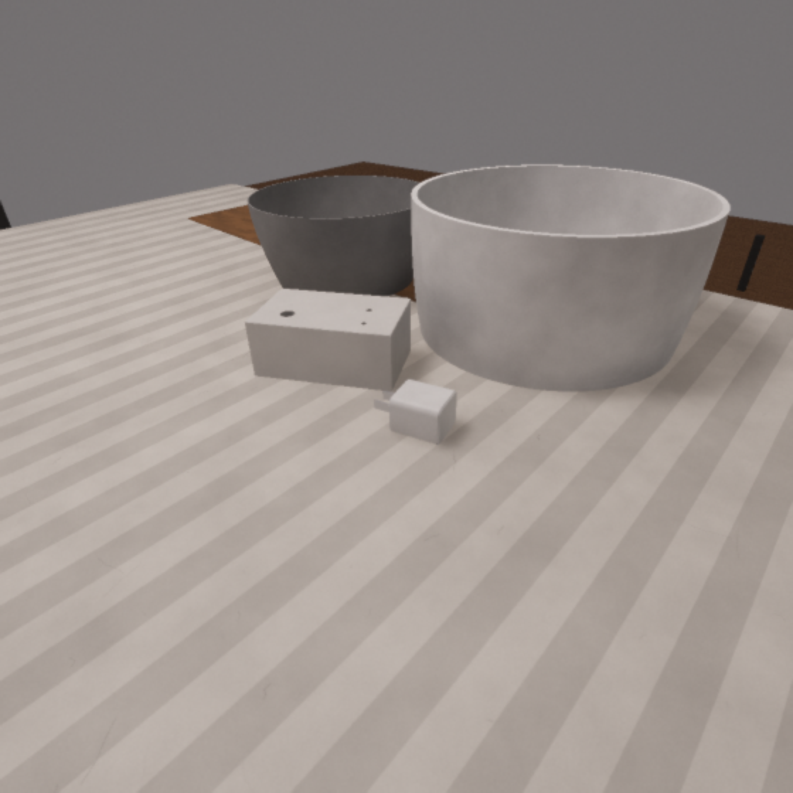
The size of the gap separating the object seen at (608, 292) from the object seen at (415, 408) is 58 millimeters.
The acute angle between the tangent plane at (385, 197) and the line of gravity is 10 degrees.
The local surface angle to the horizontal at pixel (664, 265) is 89 degrees.
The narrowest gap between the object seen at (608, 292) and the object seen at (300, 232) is 16 millimeters.
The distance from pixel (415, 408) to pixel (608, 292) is 145 millimeters.
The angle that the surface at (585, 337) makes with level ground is 86 degrees.
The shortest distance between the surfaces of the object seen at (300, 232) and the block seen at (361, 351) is 64 millimeters.
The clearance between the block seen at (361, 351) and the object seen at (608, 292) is 11 millimeters.
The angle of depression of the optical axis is 33 degrees.
